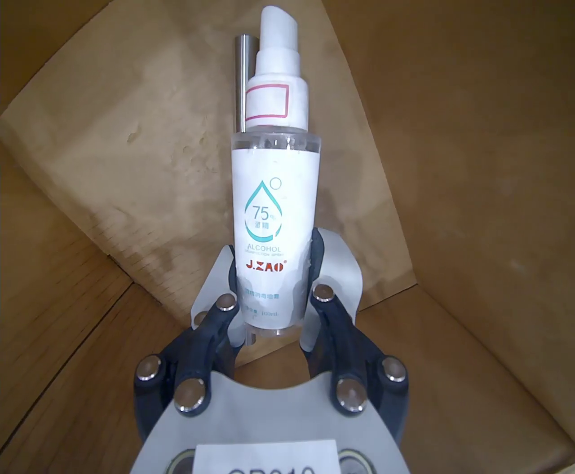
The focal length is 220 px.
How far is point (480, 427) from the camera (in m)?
0.113
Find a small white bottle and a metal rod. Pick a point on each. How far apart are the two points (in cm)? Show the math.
Small white bottle: pixel (276, 155), depth ≈ 8.3 cm
Metal rod: pixel (246, 43), depth ≈ 11.4 cm
Gap across the image ≈ 7.8 cm
Depth gap = 11.4 − 8.3 = 3.1 cm
Total distance = √(gap across the image² + depth gap²) = √(7.8² + 3.1²) = 8.4 cm
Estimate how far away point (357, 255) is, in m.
0.193
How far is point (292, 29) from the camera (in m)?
0.082
